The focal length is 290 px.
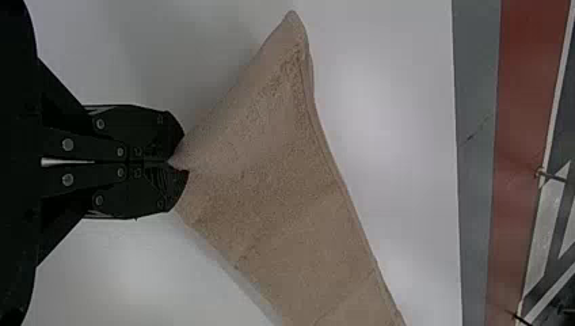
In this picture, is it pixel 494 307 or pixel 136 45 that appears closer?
pixel 136 45

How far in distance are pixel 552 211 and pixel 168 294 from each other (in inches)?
181.31

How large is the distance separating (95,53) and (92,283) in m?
0.220

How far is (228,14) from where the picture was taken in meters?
0.250

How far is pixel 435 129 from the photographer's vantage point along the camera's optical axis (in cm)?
44.3

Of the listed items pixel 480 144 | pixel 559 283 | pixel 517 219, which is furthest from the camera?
pixel 559 283

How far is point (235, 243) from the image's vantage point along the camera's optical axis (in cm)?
34.0

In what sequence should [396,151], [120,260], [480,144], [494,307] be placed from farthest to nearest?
[494,307]
[480,144]
[396,151]
[120,260]

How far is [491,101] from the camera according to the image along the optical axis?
199.5 cm

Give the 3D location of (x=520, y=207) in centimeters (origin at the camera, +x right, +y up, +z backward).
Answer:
(235.7, -46.0, -294.7)

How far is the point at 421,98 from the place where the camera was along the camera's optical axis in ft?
1.323

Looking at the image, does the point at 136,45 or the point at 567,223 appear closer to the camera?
the point at 136,45

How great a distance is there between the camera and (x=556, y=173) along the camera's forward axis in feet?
10.284

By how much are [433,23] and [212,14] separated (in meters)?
0.279

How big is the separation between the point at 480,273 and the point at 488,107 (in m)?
1.959

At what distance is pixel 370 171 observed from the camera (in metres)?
0.407

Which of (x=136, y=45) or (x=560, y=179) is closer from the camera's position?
(x=136, y=45)

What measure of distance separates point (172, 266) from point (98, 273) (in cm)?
7.0

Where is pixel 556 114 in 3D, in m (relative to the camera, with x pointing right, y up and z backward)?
(2.420, 0.423, -2.616)

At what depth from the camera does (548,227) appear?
11.924 ft

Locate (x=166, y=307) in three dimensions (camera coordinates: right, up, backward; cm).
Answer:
(-14.1, -16.9, -33.8)

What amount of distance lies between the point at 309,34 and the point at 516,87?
246.5 cm

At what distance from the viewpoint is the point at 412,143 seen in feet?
1.408
